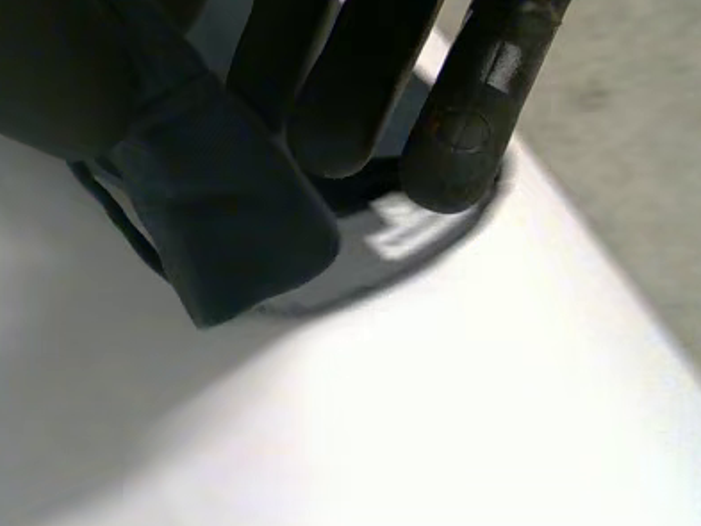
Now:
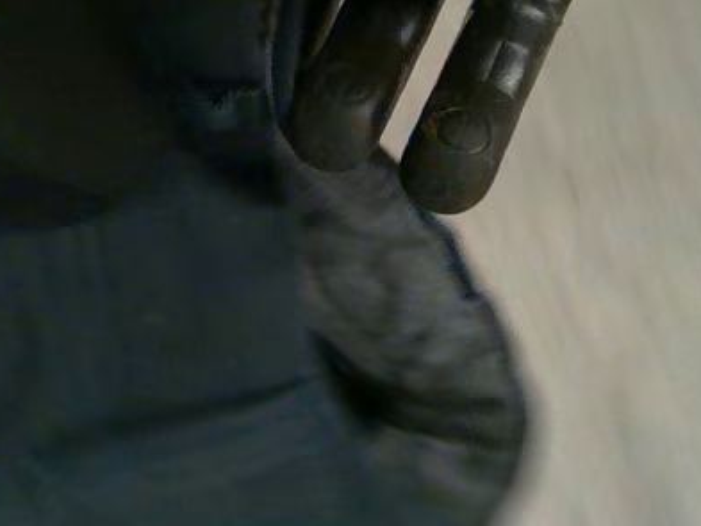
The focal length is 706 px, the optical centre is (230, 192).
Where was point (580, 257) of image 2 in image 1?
[658, 0]
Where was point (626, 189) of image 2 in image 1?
out of view
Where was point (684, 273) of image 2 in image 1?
out of view
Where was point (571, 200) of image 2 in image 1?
out of view
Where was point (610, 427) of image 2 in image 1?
out of view
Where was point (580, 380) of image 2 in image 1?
out of view
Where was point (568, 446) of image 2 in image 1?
out of view
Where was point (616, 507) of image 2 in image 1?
out of view
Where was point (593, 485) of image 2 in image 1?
out of view
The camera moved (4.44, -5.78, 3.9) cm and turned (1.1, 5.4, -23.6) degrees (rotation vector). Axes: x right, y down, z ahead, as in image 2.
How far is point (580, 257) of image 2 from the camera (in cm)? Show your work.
Same point in image 1: (658, 0)
Lens distortion: small
Corrected for the turn = (658, 0) rotated by (-1.1, -5.4, 23.6) degrees = (607, 187)
Disparity in y = 187 - 257 = -70 px
Pixels from centre = 187 - 192 = -5 px
Depth = (focal length · move down - pixels from centre · move ahead) / disparity = (706 · (-5.78) - (-5) · 3.9) / (-70) = (-4080.68 - (-19.5)) / (-70) = -4061.18 / (-70) = 58.0 cm
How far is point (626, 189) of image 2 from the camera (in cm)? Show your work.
Same point in image 1: out of view, so can't triangulate
Depth by eye ≈ 55.7 cm
